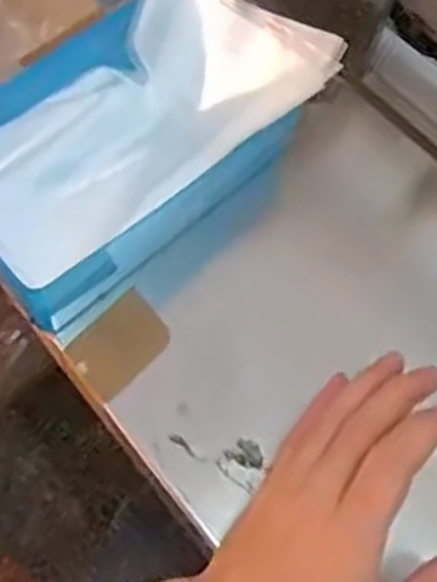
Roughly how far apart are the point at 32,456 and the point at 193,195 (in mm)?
487

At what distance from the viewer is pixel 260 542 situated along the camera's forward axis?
396 millimetres

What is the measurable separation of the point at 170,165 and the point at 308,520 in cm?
21.5

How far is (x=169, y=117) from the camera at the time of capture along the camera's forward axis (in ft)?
1.649

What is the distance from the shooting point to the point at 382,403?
0.416m

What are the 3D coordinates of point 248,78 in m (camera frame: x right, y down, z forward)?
(0.018, -0.125, 0.466)

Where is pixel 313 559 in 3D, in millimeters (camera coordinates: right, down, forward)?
(39, 112, 384)

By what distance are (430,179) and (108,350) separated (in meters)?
0.256

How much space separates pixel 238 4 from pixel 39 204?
0.566 feet

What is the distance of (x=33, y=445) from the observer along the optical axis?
2.774ft

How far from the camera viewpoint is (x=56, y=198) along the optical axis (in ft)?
1.596

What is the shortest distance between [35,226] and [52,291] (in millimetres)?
81

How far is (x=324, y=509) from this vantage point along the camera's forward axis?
0.388 m

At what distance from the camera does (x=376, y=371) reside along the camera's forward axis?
1.426ft

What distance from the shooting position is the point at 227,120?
475 millimetres

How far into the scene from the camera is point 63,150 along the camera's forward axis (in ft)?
1.593

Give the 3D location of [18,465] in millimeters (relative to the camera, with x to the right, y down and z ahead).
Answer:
(-204, 173, 848)
